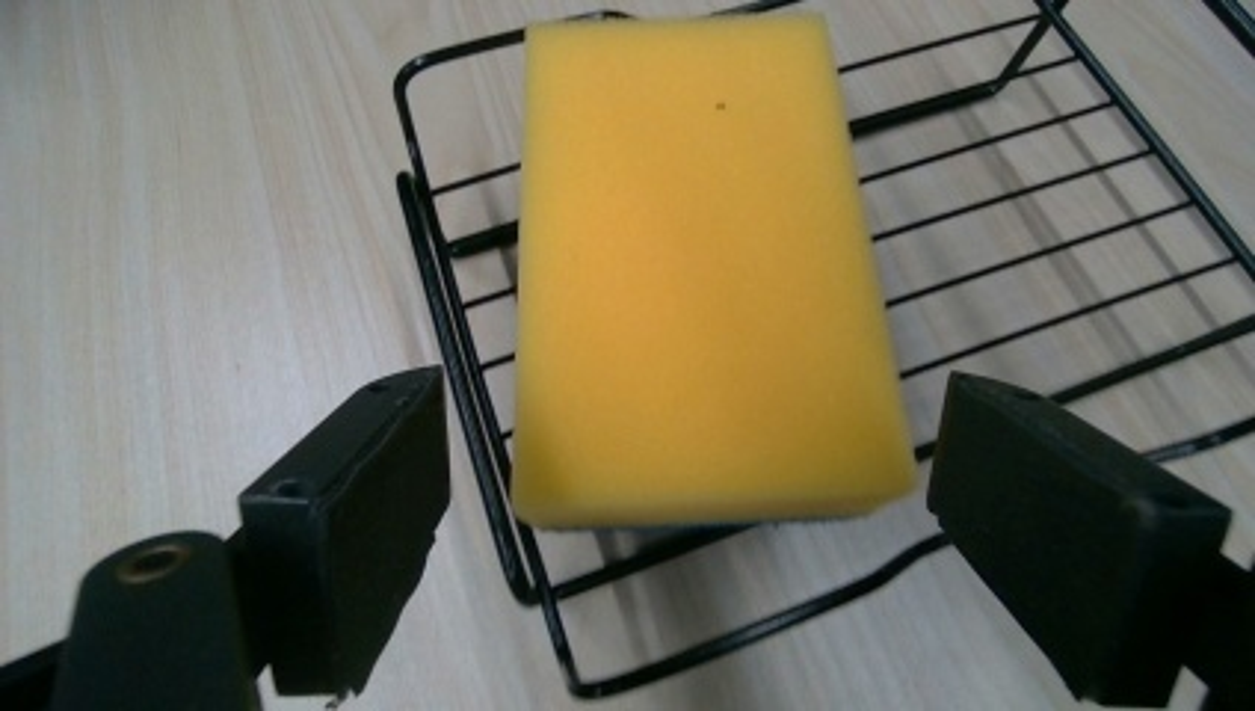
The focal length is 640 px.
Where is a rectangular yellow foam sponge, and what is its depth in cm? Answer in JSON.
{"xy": [708, 398], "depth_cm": 11.2}
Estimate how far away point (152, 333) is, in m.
0.192
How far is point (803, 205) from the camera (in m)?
0.125
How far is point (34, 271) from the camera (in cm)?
20.0
